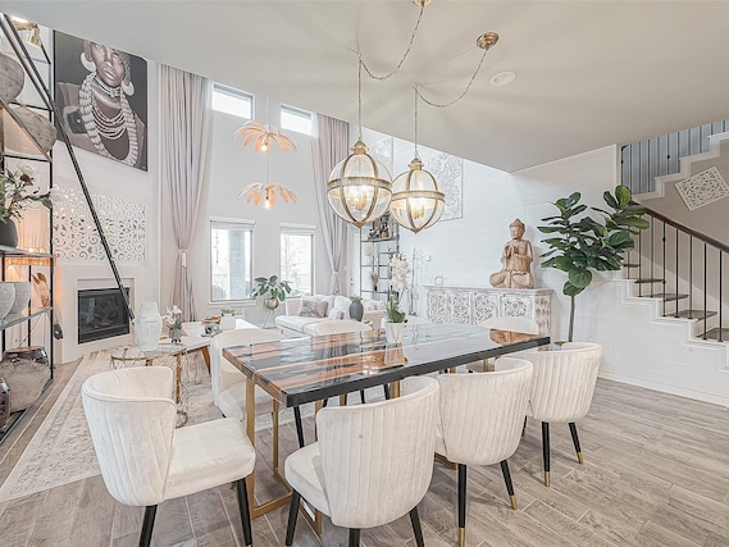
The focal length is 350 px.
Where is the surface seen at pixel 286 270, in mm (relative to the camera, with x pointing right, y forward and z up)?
(-1714, 7818, 56)

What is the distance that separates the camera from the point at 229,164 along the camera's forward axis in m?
7.03

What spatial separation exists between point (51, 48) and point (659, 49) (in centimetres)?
657

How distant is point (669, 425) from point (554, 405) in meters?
1.67

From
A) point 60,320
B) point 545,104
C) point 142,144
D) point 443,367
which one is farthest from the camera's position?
point 142,144

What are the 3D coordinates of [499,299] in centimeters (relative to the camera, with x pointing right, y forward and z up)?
(182, 471, -35)

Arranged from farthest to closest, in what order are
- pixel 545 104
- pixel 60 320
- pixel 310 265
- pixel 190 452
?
pixel 310 265 → pixel 60 320 → pixel 545 104 → pixel 190 452

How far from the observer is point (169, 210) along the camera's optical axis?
6348mm

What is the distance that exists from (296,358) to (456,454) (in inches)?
36.2

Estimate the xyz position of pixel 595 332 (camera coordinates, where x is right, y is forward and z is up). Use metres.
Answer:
(2.80, 4.21, -0.71)

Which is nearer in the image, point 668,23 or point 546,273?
point 668,23

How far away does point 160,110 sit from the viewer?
632 centimetres

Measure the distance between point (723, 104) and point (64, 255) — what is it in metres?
7.43

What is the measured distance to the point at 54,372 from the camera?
167 inches

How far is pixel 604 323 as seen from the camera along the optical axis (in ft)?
13.6

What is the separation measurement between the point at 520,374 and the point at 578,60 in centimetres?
218

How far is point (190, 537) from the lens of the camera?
1.67 m

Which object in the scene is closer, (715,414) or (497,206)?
(715,414)

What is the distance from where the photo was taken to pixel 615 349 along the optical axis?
401 centimetres

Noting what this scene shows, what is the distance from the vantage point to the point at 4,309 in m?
2.68

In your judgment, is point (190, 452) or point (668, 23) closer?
point (190, 452)

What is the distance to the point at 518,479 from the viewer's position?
6.89 feet

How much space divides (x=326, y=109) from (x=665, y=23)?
7.75 ft
